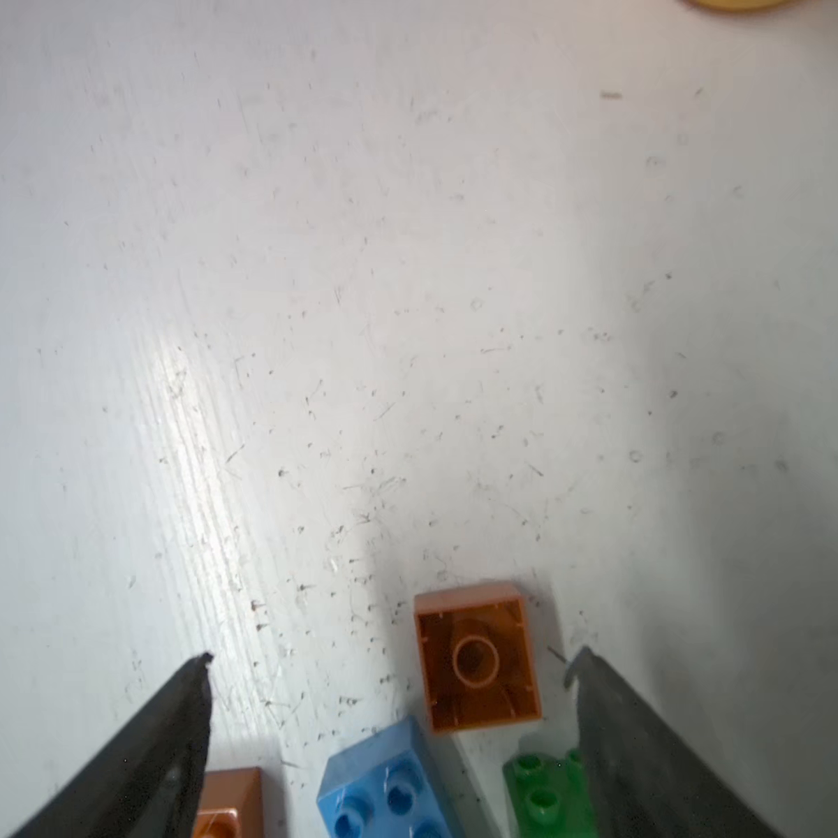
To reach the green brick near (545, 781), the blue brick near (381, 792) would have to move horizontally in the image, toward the right.
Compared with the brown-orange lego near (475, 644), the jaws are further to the left in the image.
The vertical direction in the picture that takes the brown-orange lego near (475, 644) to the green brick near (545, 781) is down.
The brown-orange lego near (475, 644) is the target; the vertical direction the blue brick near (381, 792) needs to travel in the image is up.
